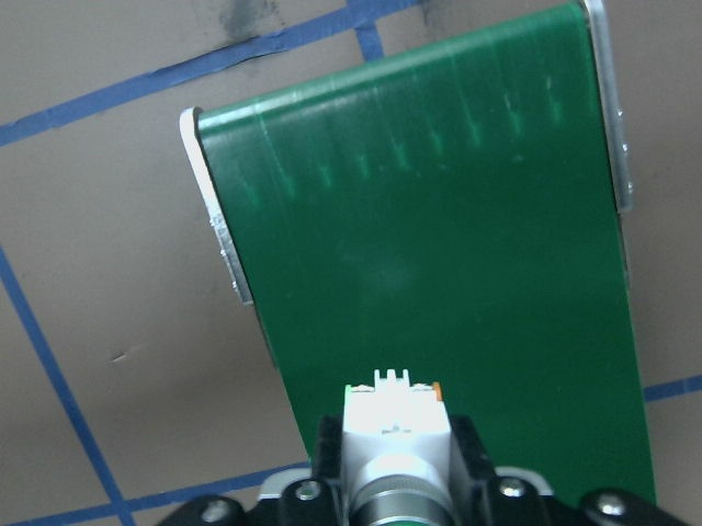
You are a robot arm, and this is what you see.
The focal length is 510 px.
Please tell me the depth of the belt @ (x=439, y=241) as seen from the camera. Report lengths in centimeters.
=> That's 20.4 centimeters.
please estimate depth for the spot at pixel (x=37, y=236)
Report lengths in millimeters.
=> Somewhere near 289 millimeters.
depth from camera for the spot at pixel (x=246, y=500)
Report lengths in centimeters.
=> It's about 32.7 centimeters away.
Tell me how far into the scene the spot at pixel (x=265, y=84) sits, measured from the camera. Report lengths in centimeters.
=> The camera is 25.9 centimeters from the spot at pixel (x=265, y=84).
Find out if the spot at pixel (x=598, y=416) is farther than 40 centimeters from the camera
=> no
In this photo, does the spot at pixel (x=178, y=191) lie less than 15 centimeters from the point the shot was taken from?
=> no
